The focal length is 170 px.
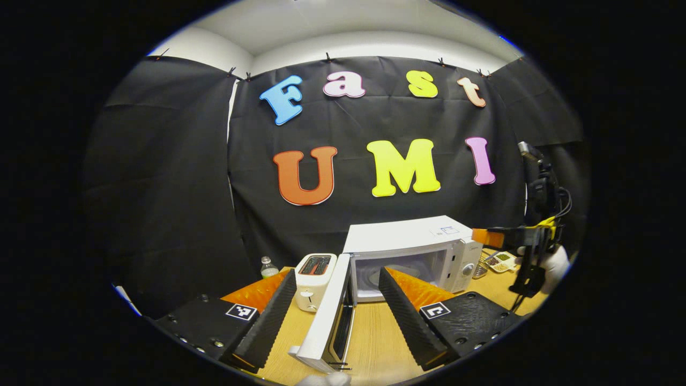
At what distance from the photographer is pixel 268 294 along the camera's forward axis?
0.092m

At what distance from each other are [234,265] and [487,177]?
4.675 ft

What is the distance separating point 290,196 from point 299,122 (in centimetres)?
42.4

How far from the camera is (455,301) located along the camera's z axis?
0.063 metres

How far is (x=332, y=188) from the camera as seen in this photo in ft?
2.528

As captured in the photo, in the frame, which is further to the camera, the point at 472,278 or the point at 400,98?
the point at 400,98

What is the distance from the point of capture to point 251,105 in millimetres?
759

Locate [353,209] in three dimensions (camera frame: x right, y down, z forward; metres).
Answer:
(0.057, 0.071, 0.770)

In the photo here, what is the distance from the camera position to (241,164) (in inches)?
29.17

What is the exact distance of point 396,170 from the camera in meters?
0.757

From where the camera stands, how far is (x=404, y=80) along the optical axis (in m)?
0.716

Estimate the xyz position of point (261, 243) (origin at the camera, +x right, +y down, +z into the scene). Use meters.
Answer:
(-0.413, 0.281, 0.791)

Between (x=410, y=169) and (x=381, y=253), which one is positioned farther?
(x=410, y=169)

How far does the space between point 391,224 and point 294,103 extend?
0.823 metres

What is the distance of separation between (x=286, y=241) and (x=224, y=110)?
86.9 centimetres

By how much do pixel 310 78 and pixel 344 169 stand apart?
0.655 meters

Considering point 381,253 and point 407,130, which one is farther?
point 407,130

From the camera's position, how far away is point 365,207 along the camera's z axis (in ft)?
2.521

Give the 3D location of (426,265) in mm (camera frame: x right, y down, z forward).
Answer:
(309, 283, 517)

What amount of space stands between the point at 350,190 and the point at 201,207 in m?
0.698

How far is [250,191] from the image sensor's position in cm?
74.9
